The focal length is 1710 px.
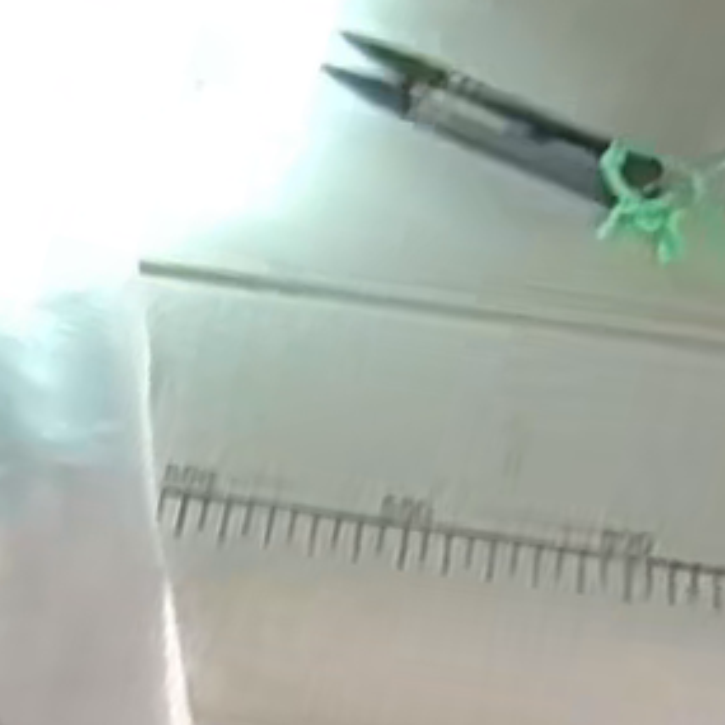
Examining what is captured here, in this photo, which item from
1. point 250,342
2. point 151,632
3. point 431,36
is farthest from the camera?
point 431,36

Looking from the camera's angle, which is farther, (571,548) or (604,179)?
(604,179)

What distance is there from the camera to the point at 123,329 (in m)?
0.40

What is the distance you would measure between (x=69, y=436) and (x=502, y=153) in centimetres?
14.4

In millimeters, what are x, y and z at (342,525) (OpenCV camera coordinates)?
(-5, 37, 384)

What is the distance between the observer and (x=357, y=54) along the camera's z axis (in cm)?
48.2

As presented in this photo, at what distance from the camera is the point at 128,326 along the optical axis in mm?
405

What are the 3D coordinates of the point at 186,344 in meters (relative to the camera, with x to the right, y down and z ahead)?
(-0.042, -0.004, 0.405)

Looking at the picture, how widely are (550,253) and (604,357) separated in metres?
0.03

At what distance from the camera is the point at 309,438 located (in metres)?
0.40

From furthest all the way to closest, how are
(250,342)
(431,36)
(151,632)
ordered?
(431,36), (250,342), (151,632)

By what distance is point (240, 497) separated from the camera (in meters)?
0.39

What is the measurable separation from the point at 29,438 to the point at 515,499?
11.1cm

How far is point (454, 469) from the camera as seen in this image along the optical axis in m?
0.39

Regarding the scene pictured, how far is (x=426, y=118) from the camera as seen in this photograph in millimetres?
463

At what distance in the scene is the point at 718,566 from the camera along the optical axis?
1.270 ft

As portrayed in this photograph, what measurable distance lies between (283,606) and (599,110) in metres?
0.17

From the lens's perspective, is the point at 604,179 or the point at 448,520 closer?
the point at 448,520

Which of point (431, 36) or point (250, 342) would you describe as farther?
point (431, 36)

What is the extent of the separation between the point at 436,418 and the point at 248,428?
4.4 centimetres

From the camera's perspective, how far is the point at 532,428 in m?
0.40

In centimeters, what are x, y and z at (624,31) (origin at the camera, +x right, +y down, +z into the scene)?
(7.4, -9.3, 49.5)

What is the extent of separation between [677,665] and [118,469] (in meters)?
0.13
